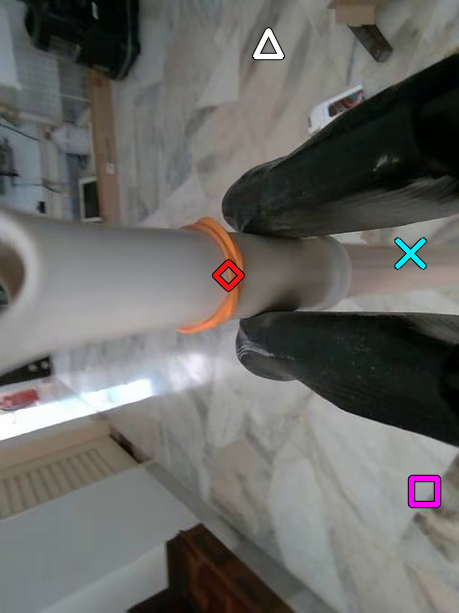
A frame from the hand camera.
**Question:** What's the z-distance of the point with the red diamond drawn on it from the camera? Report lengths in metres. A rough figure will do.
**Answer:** 0.08 m

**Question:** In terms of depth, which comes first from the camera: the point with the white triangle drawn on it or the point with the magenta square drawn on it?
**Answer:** the point with the magenta square drawn on it

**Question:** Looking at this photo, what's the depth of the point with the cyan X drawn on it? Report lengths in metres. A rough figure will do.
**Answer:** 0.14 m

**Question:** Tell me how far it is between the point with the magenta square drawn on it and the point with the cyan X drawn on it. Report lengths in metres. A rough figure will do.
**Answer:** 0.94 m

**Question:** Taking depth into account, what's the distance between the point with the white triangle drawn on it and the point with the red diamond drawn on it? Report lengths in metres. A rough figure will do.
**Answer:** 1.19 m

